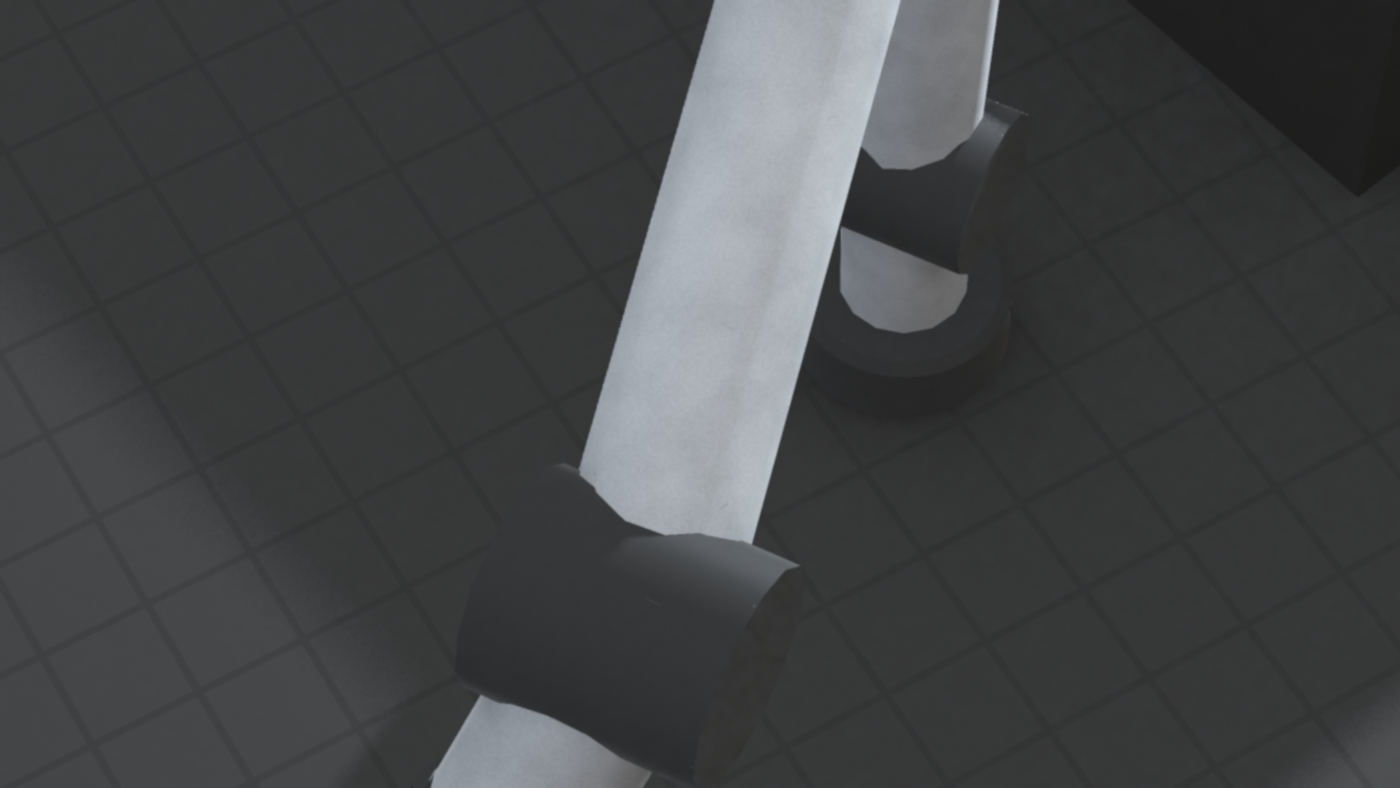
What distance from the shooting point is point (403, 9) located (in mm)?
1600

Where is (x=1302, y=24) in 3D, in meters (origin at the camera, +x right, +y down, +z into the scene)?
(0.222, -0.136, 1.504)

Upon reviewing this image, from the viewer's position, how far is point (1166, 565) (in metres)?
1.46

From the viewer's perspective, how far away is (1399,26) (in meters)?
1.46

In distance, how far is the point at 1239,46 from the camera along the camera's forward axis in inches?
61.00

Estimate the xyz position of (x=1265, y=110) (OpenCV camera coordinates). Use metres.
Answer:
(0.216, -0.108, 1.562)

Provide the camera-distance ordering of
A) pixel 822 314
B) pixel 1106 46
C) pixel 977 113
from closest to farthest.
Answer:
pixel 977 113, pixel 822 314, pixel 1106 46

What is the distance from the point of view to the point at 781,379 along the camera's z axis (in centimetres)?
101.6

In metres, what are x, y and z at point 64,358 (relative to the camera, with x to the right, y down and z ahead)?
(-0.236, -0.013, 1.514)

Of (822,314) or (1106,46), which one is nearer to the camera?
(822,314)

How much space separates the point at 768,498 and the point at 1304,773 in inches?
8.52

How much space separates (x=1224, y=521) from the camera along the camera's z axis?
1.47 meters

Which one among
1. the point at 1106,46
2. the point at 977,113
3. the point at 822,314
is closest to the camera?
the point at 977,113

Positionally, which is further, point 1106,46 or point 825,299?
point 1106,46

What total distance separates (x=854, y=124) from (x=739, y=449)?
94mm

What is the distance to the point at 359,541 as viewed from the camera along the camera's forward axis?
1469 mm

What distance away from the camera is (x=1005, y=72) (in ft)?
5.18

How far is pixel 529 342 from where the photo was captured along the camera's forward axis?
1.51 meters

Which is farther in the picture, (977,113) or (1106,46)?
(1106,46)

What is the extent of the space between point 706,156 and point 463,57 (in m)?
0.57

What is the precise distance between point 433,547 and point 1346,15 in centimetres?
38.2

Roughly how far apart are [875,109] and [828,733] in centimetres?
22.0

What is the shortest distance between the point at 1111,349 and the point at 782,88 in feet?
1.65
